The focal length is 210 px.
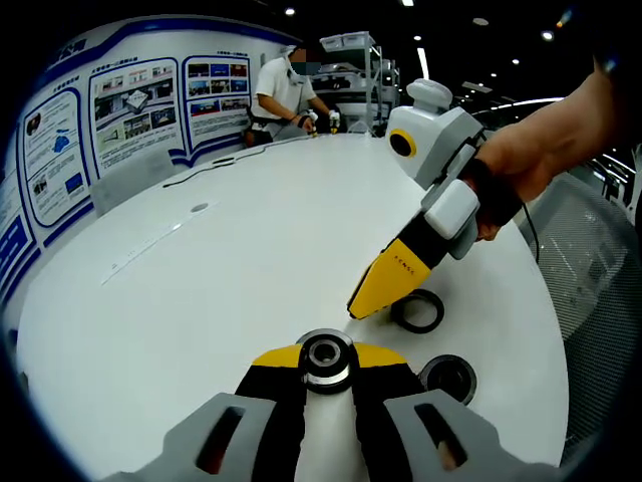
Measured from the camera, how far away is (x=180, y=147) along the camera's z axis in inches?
63.06

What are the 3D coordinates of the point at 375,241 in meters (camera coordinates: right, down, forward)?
(0.061, -0.006, 0.253)

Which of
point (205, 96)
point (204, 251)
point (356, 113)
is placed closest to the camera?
point (204, 251)

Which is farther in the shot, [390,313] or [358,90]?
[358,90]

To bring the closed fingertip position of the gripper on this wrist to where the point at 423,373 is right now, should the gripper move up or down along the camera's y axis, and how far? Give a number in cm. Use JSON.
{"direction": "down", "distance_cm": 1.8}

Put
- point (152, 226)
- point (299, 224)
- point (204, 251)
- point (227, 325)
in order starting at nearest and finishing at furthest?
point (227, 325) < point (204, 251) < point (299, 224) < point (152, 226)

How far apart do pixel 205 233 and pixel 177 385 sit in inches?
9.16

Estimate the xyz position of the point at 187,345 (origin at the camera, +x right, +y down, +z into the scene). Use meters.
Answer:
(-0.116, 0.083, 0.135)

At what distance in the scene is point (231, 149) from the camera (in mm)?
2199

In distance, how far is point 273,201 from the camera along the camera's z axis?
0.373m

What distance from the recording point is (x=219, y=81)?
1618 mm

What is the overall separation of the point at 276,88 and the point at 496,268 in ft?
5.132

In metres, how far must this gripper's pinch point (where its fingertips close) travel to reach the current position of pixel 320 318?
0.049

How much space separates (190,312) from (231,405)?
151 mm

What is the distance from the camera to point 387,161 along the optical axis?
64.1cm

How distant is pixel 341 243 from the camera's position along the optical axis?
0.827ft

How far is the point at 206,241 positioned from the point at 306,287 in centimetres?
17.5

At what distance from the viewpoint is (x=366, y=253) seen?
23.4cm

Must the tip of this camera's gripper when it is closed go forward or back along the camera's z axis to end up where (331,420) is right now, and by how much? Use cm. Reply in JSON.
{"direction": "back", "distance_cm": 1.9}

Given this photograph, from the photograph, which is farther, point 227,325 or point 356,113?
point 356,113

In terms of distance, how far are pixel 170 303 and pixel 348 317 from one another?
0.180 meters

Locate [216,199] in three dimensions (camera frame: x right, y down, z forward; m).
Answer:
(-0.235, -0.102, 0.406)

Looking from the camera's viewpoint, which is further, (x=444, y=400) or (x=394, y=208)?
(x=394, y=208)

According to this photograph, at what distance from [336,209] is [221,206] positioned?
0.224 meters

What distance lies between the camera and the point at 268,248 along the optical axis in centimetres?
24.8

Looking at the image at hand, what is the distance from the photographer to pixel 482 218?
0.132m

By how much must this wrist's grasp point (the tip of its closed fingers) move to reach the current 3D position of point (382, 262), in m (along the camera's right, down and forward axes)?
(0.030, -0.049, 0.004)
